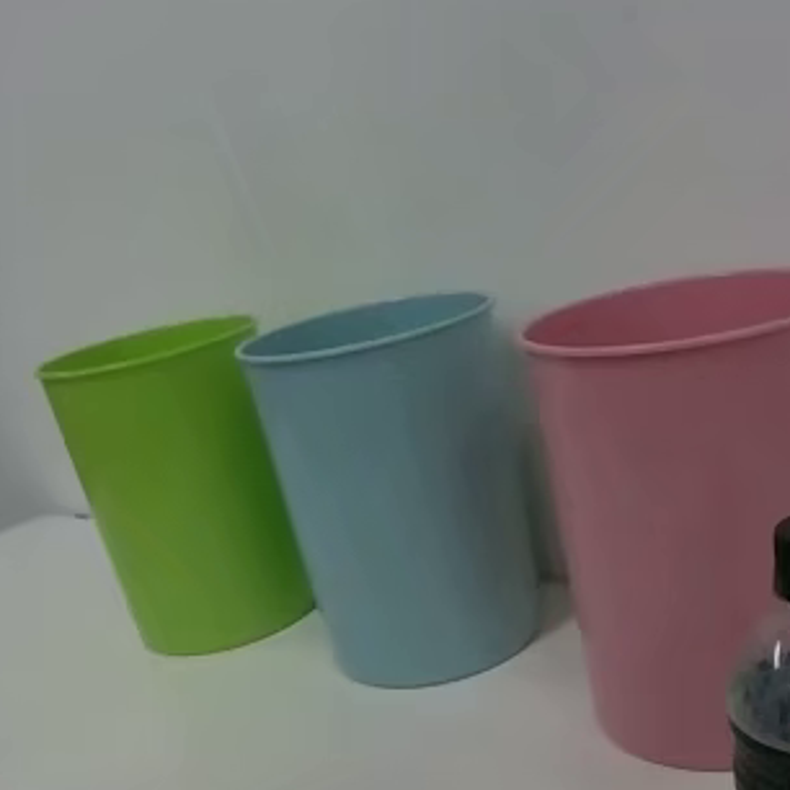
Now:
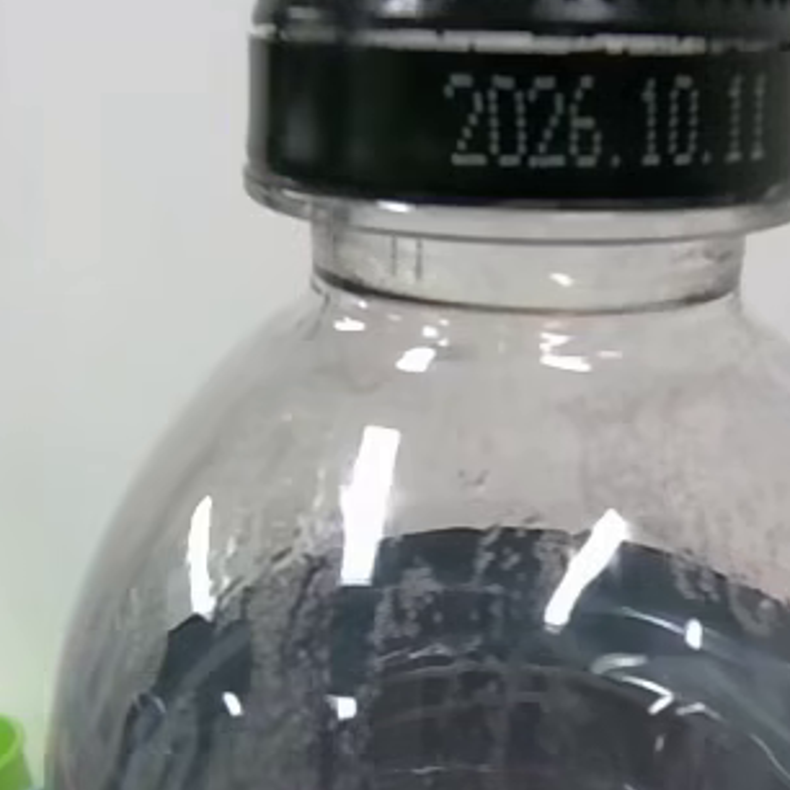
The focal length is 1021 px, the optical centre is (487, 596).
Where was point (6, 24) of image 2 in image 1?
out of view
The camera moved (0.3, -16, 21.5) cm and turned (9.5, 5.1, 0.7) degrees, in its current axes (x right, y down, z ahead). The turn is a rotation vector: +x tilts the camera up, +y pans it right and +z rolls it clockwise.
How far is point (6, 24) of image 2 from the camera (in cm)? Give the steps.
Match in image 1: out of view, so can't triangulate
Depth by eye ≈ 45.9 cm
